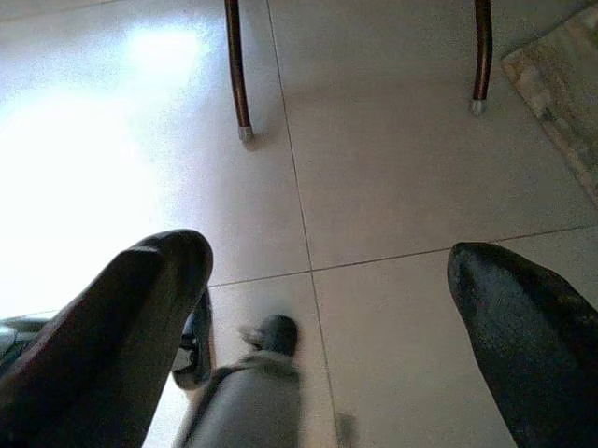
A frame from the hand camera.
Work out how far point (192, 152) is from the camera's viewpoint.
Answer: 67.3 cm.
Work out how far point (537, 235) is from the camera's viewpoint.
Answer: 63.3 cm.
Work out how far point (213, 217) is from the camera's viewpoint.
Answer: 64.8 cm.
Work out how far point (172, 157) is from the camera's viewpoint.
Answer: 67.4 cm.
